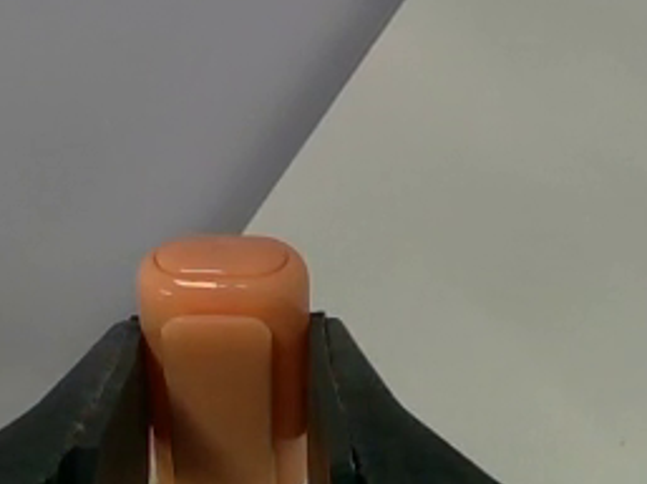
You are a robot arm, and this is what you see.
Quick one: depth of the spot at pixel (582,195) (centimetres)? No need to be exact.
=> It's 47 centimetres away.
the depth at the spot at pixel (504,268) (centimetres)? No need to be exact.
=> Estimated at 48 centimetres.
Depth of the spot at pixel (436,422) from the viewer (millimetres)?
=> Roughly 480 millimetres.
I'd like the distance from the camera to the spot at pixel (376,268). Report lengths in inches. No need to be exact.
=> I'd say 21 inches.
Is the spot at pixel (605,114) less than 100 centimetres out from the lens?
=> Yes.
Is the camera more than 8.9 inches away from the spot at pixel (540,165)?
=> Yes.
